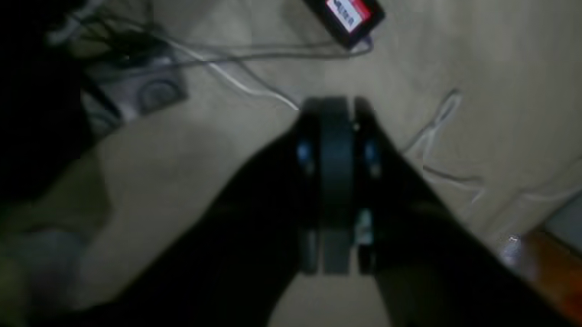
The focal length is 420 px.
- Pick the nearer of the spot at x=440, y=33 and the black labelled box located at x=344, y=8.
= black labelled box located at x=344, y=8
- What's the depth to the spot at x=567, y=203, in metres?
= 1.31
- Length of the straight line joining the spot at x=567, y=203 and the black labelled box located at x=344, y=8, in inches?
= 45
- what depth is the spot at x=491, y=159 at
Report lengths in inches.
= 42
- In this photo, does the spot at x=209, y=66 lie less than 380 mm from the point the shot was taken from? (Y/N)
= N
